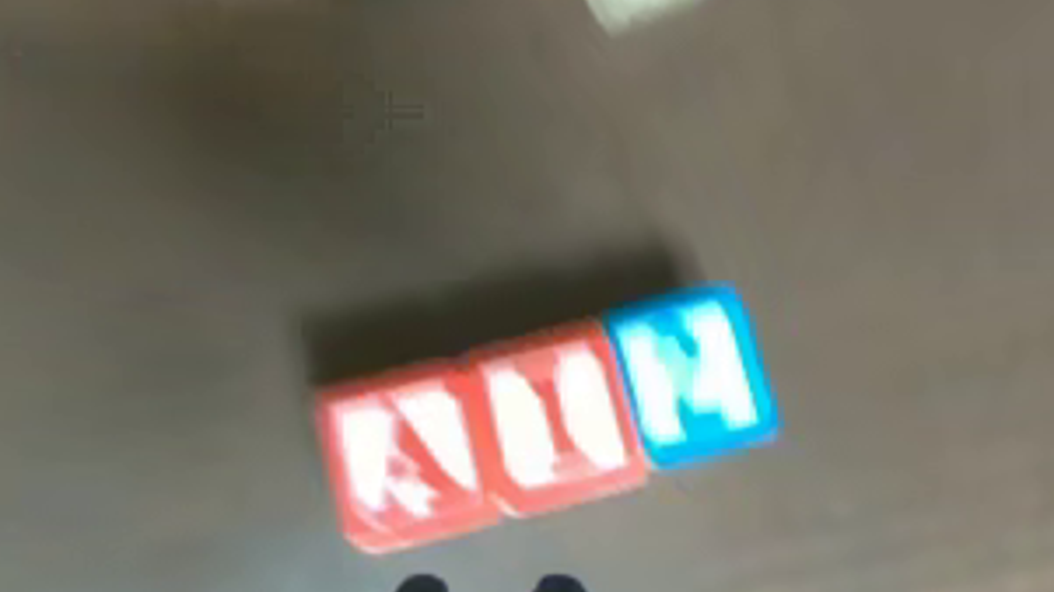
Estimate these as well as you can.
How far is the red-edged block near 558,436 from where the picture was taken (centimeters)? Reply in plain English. The camera is separated from the red-edged block near 558,436 by 22.7 centimeters.
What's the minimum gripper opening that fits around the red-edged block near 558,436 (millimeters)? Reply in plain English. The red-edged block near 558,436 is roughly 32 millimeters across.
